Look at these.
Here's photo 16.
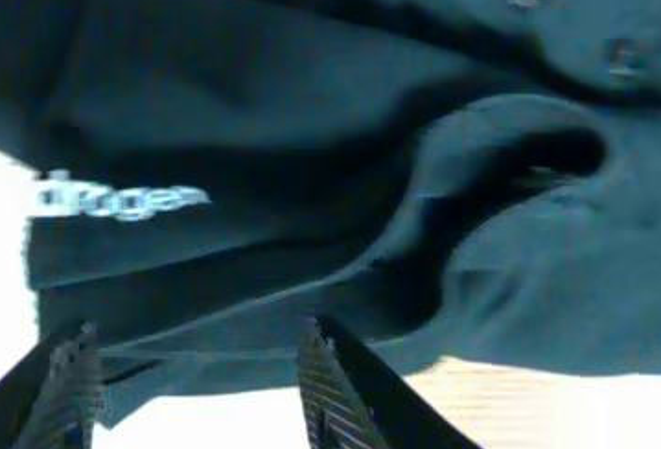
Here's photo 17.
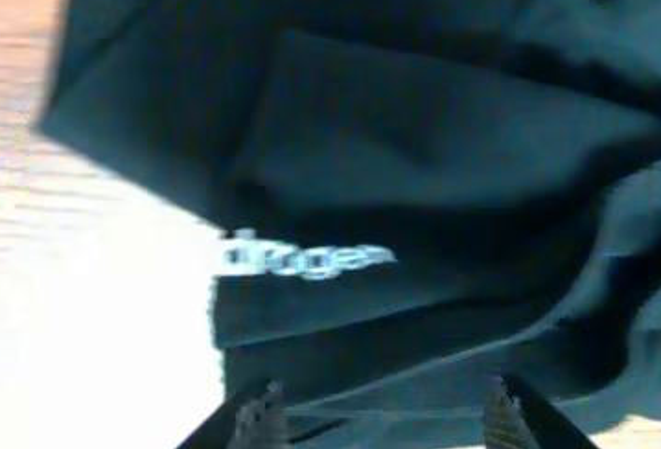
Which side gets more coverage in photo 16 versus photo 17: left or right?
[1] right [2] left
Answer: 1
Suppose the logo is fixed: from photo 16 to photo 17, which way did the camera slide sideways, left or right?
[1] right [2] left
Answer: 2
